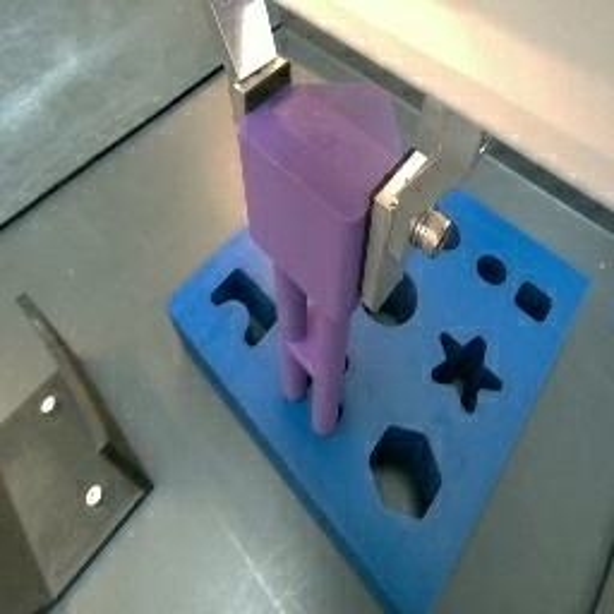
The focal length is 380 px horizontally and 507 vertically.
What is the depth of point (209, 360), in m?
0.263
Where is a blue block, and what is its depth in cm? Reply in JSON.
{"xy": [454, 456], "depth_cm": 22.9}
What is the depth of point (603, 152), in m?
0.060
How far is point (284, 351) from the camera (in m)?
0.207
